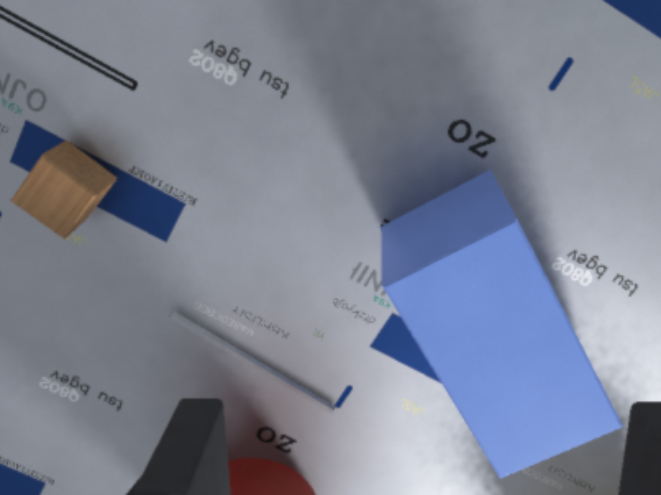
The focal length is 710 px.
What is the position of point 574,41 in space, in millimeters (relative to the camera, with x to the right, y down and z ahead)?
(85, -72, 247)

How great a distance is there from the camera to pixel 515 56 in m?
0.25

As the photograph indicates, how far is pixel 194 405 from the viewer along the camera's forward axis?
0.490 feet

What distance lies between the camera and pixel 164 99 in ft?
0.86

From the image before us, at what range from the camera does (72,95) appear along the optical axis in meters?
0.27

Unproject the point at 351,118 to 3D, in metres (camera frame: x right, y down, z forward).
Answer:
(0.008, -0.047, 0.262)

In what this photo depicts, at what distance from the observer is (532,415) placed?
24.0 centimetres

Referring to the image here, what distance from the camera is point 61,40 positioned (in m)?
0.26

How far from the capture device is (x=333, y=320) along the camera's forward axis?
0.29m

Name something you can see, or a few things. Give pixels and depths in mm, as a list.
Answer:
- block (492, 326): 228 mm

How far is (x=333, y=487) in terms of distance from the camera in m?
0.33
